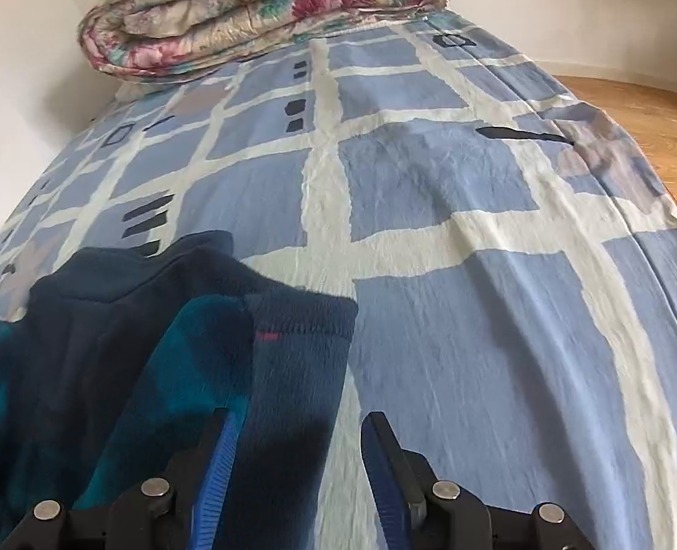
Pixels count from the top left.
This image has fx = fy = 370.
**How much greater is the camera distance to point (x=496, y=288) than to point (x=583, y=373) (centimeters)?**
4.0 centimeters

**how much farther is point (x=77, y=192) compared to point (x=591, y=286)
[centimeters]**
26.7 centimeters

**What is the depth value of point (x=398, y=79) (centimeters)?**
38.1 centimeters

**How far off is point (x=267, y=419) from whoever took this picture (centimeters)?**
12.1 centimeters

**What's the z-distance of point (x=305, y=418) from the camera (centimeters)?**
12.6 centimeters

